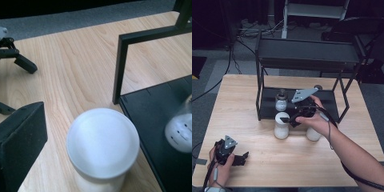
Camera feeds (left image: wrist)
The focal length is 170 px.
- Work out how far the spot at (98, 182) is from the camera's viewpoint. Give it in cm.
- The depth is 12.8 cm.
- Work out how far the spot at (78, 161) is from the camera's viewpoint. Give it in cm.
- The depth is 12.4 cm.
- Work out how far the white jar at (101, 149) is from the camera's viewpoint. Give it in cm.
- The depth is 12.8 cm.
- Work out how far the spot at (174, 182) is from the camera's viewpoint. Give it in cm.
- The depth is 22.8 cm.
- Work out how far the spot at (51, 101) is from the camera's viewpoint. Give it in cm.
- The depth is 32.2 cm.
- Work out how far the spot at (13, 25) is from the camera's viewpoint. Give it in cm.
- The depth is 154.1 cm.
